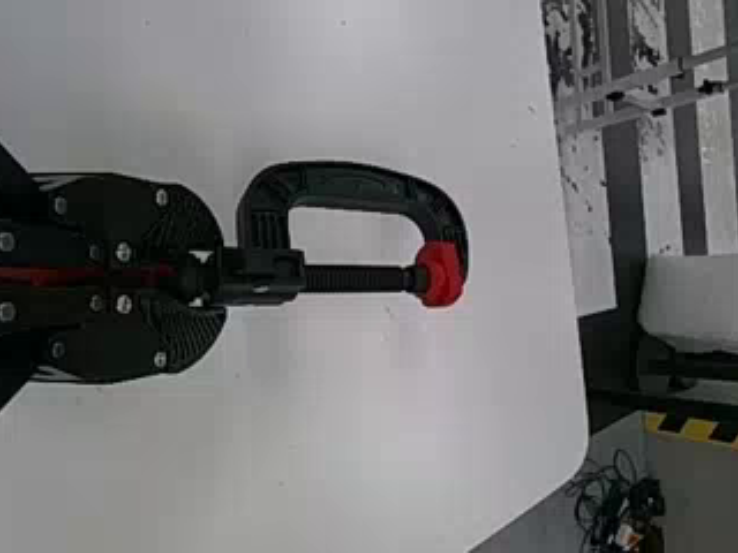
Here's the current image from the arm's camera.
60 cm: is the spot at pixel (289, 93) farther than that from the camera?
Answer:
no
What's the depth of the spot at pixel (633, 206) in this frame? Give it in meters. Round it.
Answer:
2.15 m
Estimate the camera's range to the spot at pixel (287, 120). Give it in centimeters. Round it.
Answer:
28 cm
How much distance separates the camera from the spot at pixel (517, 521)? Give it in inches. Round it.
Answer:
63 in
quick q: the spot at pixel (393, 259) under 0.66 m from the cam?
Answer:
yes
